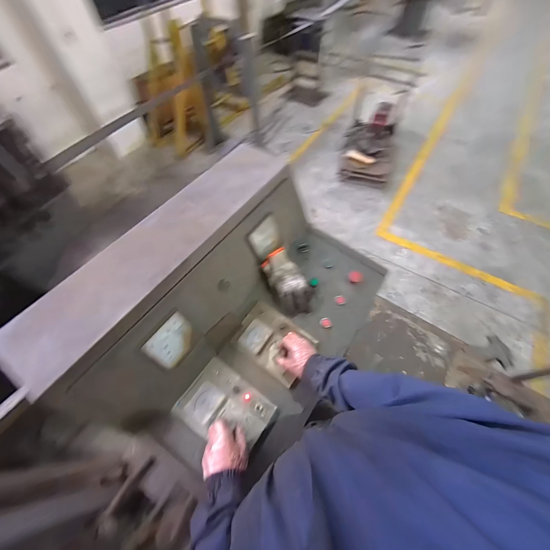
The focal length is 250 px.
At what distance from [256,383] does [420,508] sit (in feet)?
1.667

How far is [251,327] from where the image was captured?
2.329ft

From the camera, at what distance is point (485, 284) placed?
222.3 cm

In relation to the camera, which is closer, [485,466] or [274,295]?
[485,466]

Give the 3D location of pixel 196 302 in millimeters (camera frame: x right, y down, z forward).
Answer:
(-188, 65, 602)

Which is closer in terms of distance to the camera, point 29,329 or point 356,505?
point 356,505

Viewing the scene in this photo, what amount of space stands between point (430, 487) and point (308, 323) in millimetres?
576

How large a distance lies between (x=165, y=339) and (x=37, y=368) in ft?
0.689

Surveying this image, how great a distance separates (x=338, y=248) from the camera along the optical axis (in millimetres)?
886

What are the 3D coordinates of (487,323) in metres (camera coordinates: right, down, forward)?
(1.660, 0.377, 1.972)

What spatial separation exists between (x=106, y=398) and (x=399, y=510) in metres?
0.548

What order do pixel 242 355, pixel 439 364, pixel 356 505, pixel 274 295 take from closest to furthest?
1. pixel 356 505
2. pixel 242 355
3. pixel 274 295
4. pixel 439 364

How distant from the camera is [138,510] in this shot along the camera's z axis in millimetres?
1499

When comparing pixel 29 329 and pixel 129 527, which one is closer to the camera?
pixel 29 329

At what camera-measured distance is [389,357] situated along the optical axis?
4.913ft

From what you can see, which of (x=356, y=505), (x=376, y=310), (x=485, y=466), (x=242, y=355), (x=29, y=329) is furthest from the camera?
(x=376, y=310)

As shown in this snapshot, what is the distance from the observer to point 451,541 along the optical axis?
164mm

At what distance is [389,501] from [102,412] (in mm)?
554

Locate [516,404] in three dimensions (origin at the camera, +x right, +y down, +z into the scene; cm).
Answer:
(115.4, 61.8, 120.5)

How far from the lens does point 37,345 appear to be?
0.444 metres

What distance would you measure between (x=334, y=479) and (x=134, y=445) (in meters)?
1.309

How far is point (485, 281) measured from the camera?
7.283 feet

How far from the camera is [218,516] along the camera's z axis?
0.412m
